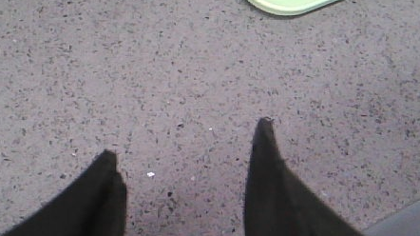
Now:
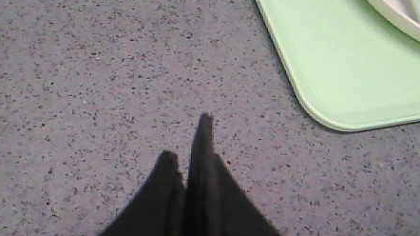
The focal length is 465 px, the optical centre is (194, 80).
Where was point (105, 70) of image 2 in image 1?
[31, 3]
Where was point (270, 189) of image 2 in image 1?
[226, 89]
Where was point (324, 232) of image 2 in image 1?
[286, 118]
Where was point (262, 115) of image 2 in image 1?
[207, 17]
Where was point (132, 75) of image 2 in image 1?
[61, 3]
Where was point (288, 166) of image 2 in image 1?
[241, 62]
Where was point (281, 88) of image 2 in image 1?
out of view
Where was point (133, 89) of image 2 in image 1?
[65, 17]
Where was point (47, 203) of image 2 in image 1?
out of view
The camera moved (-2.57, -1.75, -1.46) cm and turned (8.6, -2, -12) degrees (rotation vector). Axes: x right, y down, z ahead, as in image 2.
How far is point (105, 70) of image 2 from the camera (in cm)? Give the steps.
Match in image 1: (31, 3)
Lens distortion: small
Without the rotation = (31, 3) rotated by (-8.6, 2, 12) degrees = (63, 44)
Parallax in x = 63 - 105 = -42 px
Pixels from centre = 63 - 194 = -131 px
Depth = (focal length * move right - pixels from centre * move ahead) / parallax = (465 * (-2.57) - (-131) * (-1.46)) / (-42) = (-1195.05 - 191.26) / (-42) = -1386.31 / (-42) = 33.0 cm
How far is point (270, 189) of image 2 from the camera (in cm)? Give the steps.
Match in image 1: (226, 89)
Lens distortion: small
Without the rotation = (226, 89) rotated by (-8.6, 2, 12) degrees = (233, 168)
Parallax in x = 233 - 270 = -37 px
Pixels from centre = 233 - 194 = 39 px
Depth = (focal length * move right - pixels from centre * move ahead) / parallax = (465 * (-2.57) - 39 * (-1.46)) / (-37) = (-1195.05 - (-56.94)) / (-37) = -1138.11 / (-37) = 30.8 cm
